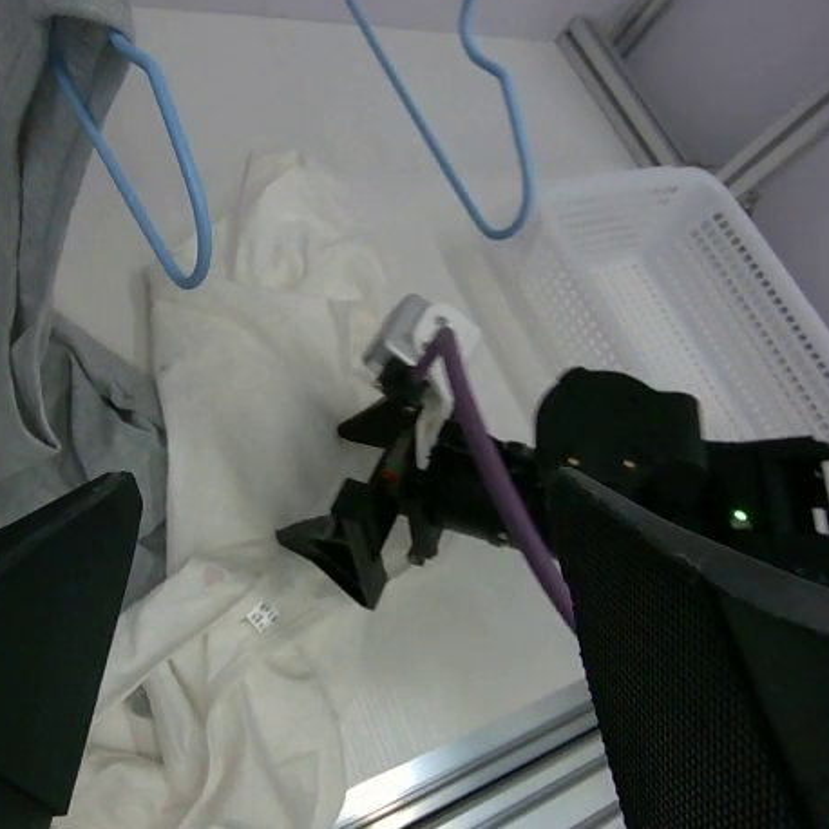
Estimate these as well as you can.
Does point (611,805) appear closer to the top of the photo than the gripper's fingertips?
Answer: No.
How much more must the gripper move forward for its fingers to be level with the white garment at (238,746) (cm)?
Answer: In the gripper's forward direction, the gap from the tips to the white garment at (238,746) measures 2.3 centimetres.
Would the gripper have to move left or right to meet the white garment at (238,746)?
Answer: Relative to the gripper, the white garment at (238,746) is on the left.
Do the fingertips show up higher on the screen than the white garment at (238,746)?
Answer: Yes.
